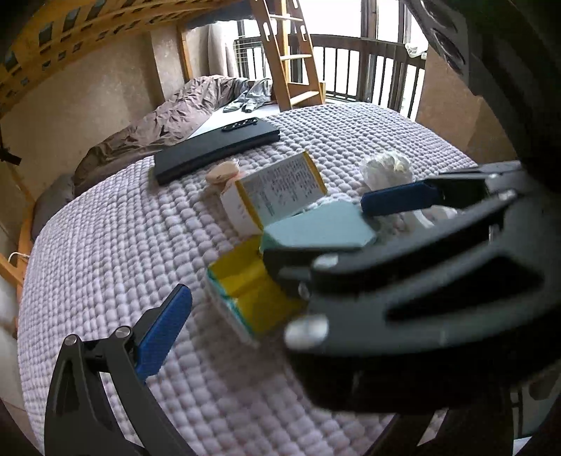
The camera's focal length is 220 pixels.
What's the distance to the teal box at (316, 228) from the camera position? (Unit: centimetres) Number only. 12.0
What is the depth separation between point (359, 117) and point (271, 90), the farther of the two? (Unit: centimetres) Number only. 113.1
Depth-wise, how much farther is the black phone at (217, 147) than the yellow box at (252, 298)? (Unit: centimetres) Number only. 12.0
I need the depth offset of point (164, 89) relative to point (169, 127), please. (Unit: centimetres) Number only. 36.6
I want to know how far point (190, 250) is from the camera. (Unit: centimetres) Number only. 15.4
What is the depth value of point (358, 53)? (Unit: centimetres) Number only. 135.0
